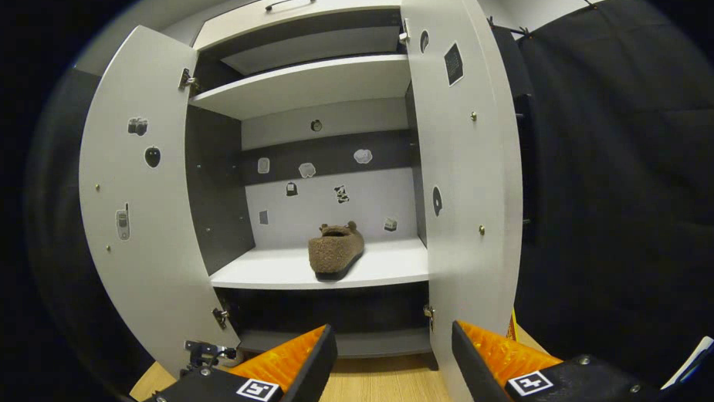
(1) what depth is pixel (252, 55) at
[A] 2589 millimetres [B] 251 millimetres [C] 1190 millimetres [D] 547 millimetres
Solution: D
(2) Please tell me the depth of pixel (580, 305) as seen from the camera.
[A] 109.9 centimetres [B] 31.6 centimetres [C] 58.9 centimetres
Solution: C
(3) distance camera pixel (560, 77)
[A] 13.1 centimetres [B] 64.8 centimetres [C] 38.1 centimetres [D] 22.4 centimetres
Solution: B
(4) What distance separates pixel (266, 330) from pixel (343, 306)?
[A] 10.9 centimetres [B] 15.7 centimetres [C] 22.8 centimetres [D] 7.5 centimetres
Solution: C
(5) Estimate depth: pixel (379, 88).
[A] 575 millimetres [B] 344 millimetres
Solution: A
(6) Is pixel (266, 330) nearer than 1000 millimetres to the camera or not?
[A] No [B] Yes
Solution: B
